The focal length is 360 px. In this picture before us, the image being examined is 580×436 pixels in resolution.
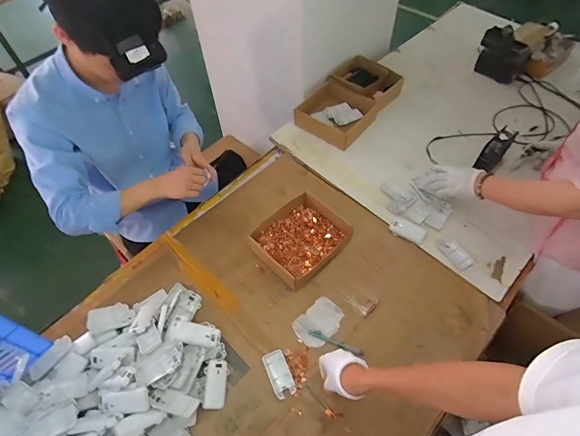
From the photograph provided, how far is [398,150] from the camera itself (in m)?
1.117

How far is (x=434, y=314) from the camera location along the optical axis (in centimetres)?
82.4

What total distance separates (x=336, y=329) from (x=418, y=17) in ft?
7.691

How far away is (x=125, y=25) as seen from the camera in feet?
2.209

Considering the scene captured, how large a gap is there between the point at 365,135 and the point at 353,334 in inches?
23.82

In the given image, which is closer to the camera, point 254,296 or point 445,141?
point 254,296

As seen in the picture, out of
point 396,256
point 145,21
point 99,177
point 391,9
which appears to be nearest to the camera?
point 145,21

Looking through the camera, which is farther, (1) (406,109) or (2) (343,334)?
(1) (406,109)

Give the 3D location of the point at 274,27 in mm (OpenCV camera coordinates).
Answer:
(-48, -606, 1151)

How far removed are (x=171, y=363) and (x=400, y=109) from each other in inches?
37.89

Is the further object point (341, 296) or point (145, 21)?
point (341, 296)

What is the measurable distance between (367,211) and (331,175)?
0.151m

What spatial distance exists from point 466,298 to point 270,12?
3.270 ft

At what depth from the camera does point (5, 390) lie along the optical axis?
2.280 feet

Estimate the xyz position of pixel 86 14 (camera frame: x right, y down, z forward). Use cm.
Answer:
(-36.7, -36.6, 65.2)

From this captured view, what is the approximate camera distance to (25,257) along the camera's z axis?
1.555 meters

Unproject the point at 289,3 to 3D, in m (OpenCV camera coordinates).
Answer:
(-0.002, -0.631, 1.069)

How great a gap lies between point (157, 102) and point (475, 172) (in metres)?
0.857

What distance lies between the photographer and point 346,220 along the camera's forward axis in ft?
3.194

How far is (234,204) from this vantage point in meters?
1.008

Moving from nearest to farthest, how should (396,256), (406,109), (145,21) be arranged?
(145,21) < (396,256) < (406,109)

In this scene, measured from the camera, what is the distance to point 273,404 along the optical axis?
73.3 cm

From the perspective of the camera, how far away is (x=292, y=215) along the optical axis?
0.960m
